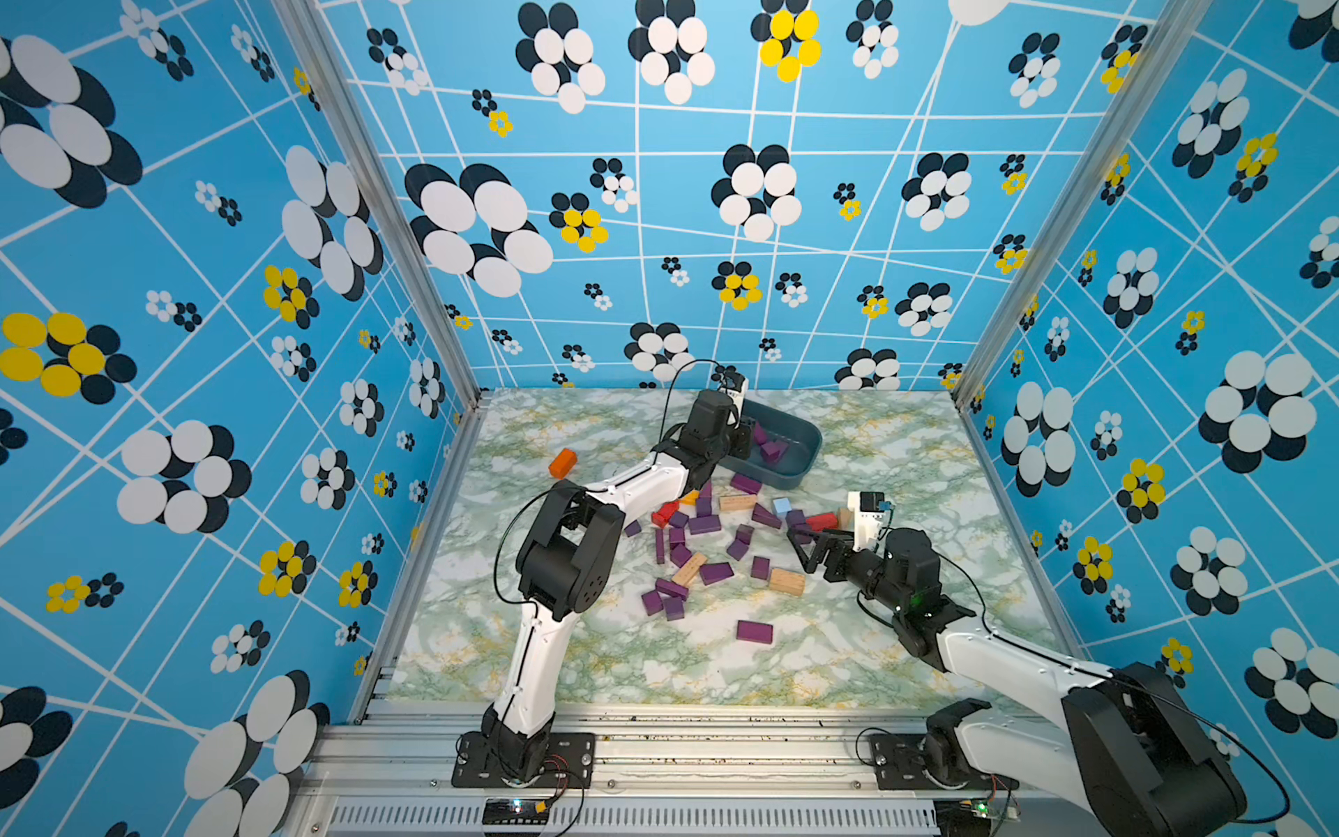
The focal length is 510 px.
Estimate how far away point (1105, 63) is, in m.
0.757
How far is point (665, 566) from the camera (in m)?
0.954
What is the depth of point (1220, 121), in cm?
66.4
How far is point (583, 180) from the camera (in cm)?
90.0
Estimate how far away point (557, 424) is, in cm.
117.6
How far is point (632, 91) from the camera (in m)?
0.791
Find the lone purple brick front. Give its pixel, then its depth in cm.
(760, 632), 86.6 cm
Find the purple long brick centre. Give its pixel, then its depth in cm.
(711, 573), 93.7 cm
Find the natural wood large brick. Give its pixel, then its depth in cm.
(781, 580), 90.5 cm
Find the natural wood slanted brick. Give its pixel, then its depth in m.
(683, 578), 0.926 m
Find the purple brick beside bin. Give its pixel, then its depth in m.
(741, 483), 1.060 m
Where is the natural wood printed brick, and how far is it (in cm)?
(729, 503), 102.5 cm
